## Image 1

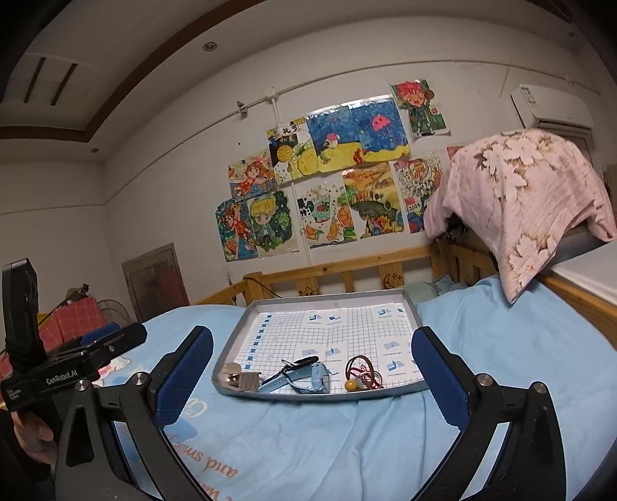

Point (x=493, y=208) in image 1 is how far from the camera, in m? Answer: 0.389 m
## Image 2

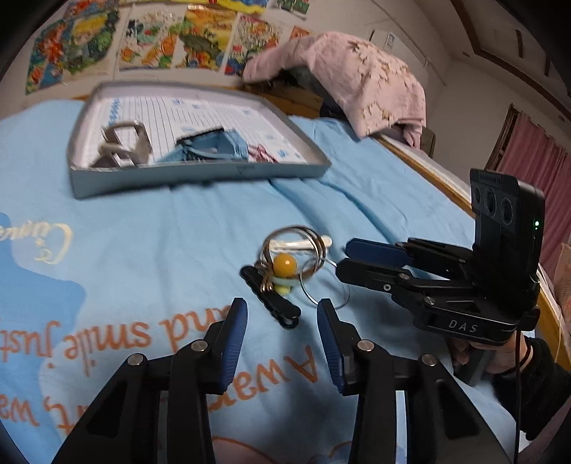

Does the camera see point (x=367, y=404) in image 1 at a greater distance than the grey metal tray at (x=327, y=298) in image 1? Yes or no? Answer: no
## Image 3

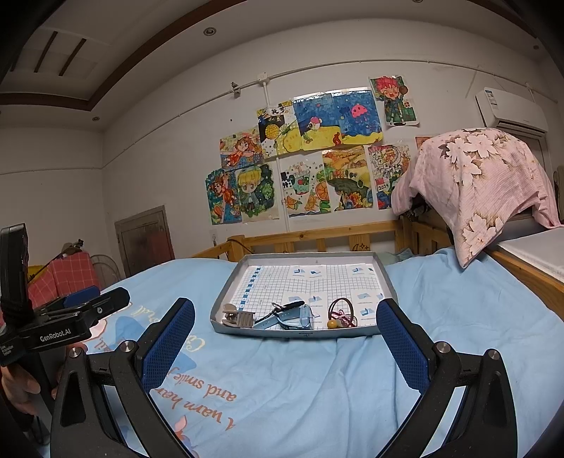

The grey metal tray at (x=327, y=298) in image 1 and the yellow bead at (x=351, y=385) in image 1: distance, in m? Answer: 0.244 m
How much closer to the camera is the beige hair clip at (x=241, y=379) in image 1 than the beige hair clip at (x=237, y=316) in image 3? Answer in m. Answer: 0.052 m
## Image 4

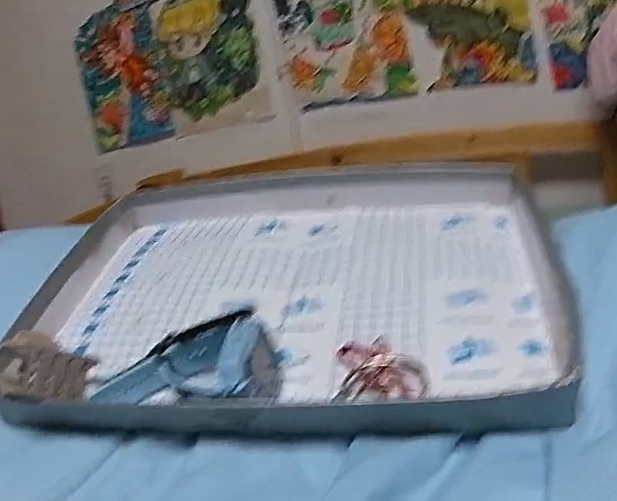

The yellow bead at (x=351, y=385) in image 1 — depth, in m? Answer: 0.296 m
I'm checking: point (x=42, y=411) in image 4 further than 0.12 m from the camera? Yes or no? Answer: yes
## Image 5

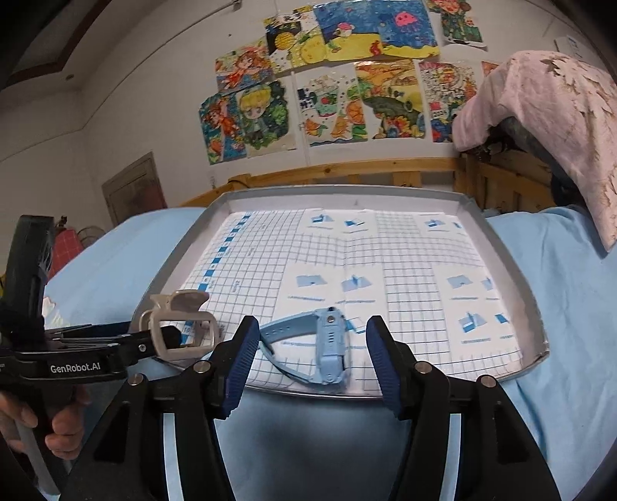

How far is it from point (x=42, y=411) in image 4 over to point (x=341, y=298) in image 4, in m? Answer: 0.197 m
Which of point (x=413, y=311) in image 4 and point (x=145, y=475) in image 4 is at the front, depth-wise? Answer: point (x=145, y=475) in image 4
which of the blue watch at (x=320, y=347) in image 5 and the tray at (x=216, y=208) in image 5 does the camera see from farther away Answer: the tray
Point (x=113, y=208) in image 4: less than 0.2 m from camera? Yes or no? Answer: no
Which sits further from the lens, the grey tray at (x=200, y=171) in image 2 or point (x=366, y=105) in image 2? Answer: point (x=366, y=105) in image 2
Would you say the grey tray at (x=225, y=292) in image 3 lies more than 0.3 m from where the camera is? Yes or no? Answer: yes
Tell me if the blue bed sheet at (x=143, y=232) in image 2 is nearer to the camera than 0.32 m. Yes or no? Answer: yes
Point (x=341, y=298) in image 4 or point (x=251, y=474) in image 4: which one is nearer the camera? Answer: point (x=251, y=474) in image 4
